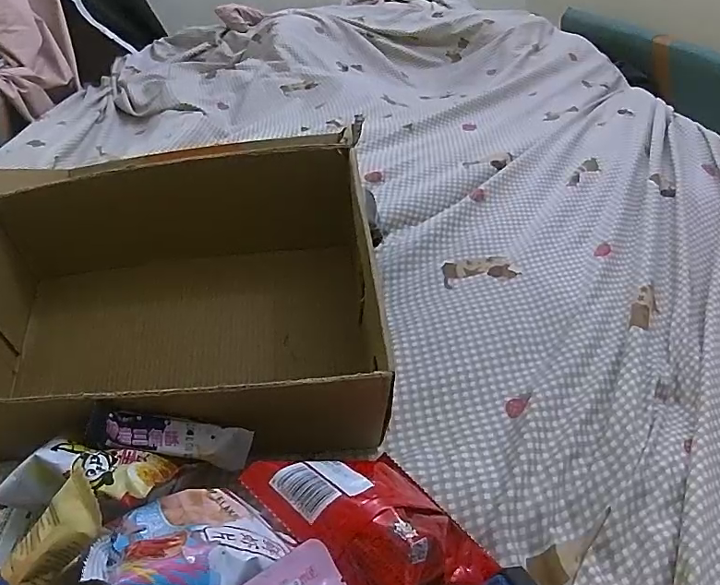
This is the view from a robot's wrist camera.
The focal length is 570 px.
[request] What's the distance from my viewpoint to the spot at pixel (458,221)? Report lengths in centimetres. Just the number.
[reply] 57.7
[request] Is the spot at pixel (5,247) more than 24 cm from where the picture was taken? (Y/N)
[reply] Y
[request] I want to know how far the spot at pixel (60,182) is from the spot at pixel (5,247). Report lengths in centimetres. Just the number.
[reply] 7.8
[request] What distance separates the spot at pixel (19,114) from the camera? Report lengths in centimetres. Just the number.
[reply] 92.7
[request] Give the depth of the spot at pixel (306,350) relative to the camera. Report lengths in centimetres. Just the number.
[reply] 40.2
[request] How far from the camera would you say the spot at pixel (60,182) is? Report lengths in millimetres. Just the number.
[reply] 375
